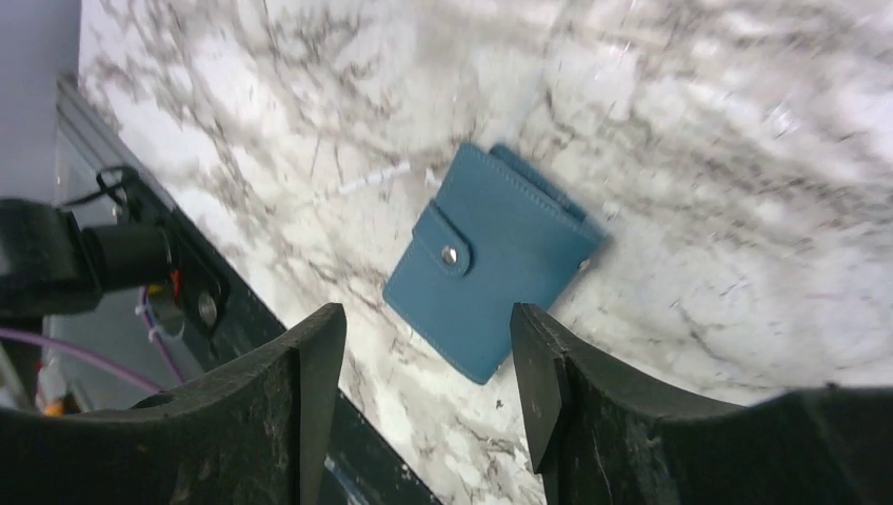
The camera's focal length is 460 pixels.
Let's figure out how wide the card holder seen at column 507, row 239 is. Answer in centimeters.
About 7.5 cm.

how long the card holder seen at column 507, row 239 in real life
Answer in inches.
4.2 in end to end.

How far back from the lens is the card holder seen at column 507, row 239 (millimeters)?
About 213 mm from the camera.

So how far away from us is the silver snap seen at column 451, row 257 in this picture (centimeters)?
Roughly 22.8 cm from the viewpoint.

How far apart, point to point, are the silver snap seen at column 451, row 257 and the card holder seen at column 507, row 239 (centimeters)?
About 3.1 cm, straight-line.

